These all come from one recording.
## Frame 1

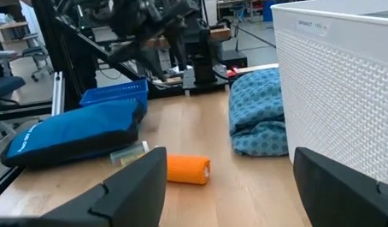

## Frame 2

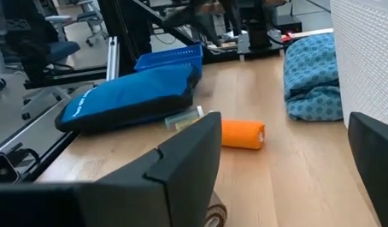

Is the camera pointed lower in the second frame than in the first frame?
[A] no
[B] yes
B
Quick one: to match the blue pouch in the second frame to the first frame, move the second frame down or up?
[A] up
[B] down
B
